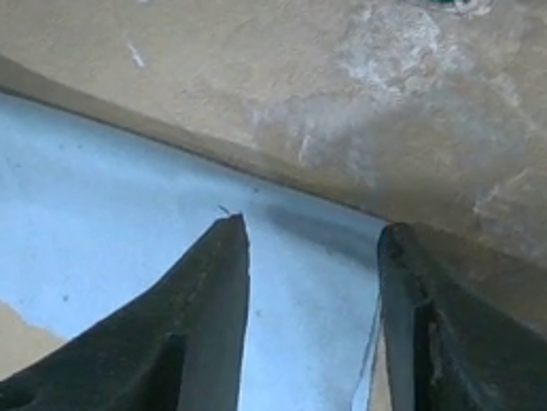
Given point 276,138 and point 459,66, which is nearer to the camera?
point 459,66

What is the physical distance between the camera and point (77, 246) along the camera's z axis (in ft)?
0.66

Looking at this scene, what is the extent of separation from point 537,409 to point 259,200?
0.323 ft

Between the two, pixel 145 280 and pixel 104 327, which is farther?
pixel 145 280

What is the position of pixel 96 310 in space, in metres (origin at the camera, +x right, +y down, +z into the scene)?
(-0.042, 0.025, 0.206)

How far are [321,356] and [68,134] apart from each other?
73 millimetres

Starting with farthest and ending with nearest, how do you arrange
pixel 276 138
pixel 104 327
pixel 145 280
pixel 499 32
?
pixel 145 280 → pixel 276 138 → pixel 499 32 → pixel 104 327

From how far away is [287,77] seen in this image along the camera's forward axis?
152mm

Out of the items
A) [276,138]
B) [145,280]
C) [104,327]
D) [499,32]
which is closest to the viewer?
[104,327]

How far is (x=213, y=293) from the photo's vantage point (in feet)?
0.38

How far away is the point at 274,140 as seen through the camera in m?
0.16

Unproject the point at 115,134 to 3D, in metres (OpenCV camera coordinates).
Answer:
(-0.034, -0.015, 0.181)

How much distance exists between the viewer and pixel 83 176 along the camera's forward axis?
0.19 meters

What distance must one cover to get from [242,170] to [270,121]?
1.3 centimetres

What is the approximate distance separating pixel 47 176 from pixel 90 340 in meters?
0.11

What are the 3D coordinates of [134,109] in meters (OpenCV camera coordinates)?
(-0.029, -0.020, 0.176)

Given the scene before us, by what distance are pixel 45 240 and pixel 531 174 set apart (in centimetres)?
12.2

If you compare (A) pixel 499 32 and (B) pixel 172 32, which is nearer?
(A) pixel 499 32

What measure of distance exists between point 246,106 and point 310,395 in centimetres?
6.2

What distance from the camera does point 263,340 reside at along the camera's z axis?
0.579ft

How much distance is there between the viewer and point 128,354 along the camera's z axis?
3.44 inches

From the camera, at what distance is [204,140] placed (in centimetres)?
16.9

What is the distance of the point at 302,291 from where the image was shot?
0.17 m
